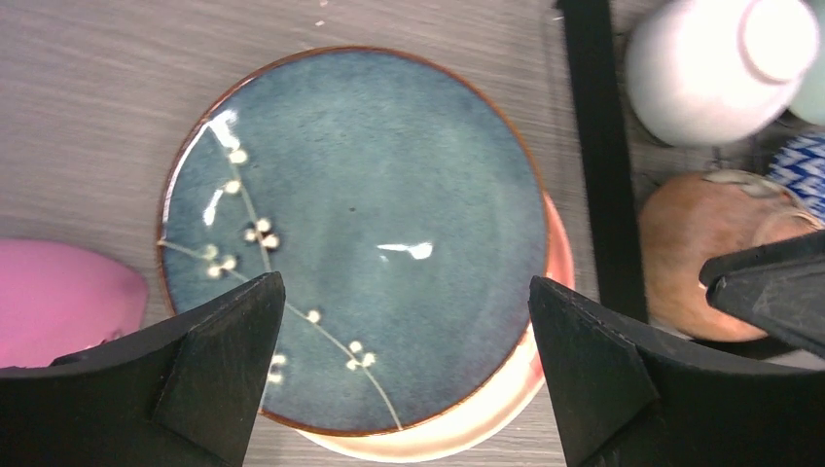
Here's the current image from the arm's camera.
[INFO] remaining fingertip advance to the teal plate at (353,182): 3.9 inches
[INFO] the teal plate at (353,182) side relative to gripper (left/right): Left
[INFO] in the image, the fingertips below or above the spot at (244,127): Below
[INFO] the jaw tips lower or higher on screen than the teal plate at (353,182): Lower
